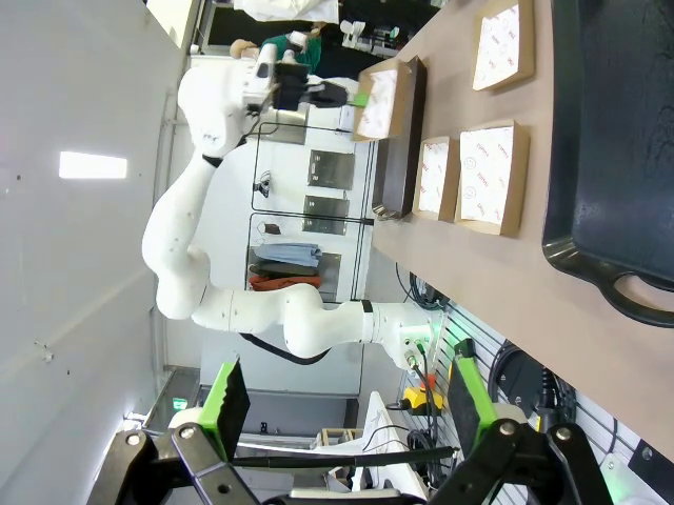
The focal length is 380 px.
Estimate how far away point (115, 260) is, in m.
2.856
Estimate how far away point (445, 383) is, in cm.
87.7
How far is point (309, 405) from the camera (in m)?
4.410
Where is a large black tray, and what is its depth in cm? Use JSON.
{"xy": [609, 220], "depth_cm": 28.1}
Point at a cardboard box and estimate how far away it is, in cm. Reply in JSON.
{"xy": [445, 184], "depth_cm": 60.4}
